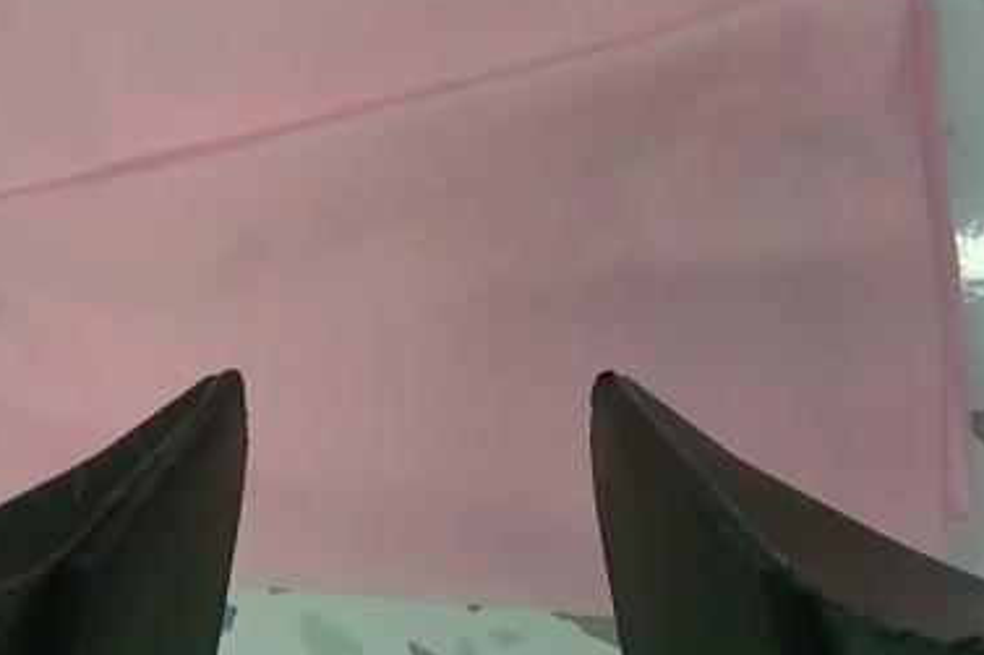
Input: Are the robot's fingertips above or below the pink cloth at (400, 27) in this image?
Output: below
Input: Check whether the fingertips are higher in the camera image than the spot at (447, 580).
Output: yes
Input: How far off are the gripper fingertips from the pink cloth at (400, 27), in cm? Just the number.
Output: 10.5
